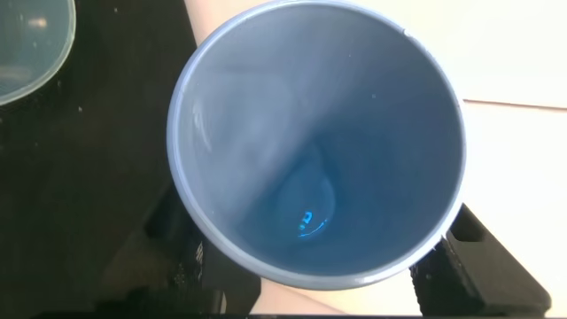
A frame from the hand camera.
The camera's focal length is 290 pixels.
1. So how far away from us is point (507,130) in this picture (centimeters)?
Roughly 23.5 cm.
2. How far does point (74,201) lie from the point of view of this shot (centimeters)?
21.2 cm.
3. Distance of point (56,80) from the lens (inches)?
Looks like 7.4 in.
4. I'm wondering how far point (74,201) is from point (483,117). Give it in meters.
Roughly 0.331 m in a straight line.
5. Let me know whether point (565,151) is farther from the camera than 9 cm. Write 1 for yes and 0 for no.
1
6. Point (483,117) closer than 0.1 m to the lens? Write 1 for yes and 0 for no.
0
